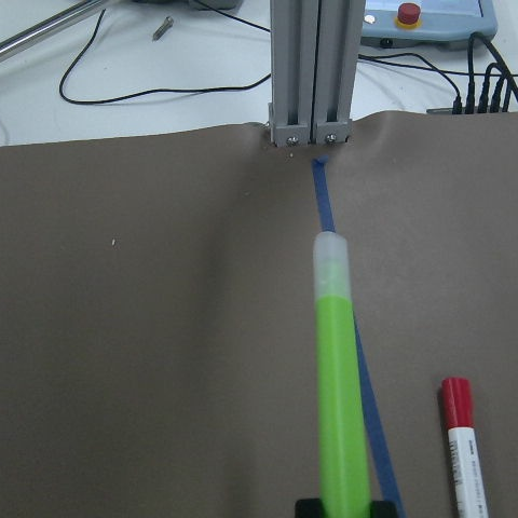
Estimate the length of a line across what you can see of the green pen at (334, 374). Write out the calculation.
Actual span ≈ 1.4 cm
Opposite edges: (318, 375), (357, 374)
Span in the image = √((357 − 318)² + (375 − 374)²) = 39 px
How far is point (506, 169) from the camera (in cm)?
42.9
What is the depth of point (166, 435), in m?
0.30
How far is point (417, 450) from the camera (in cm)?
30.1
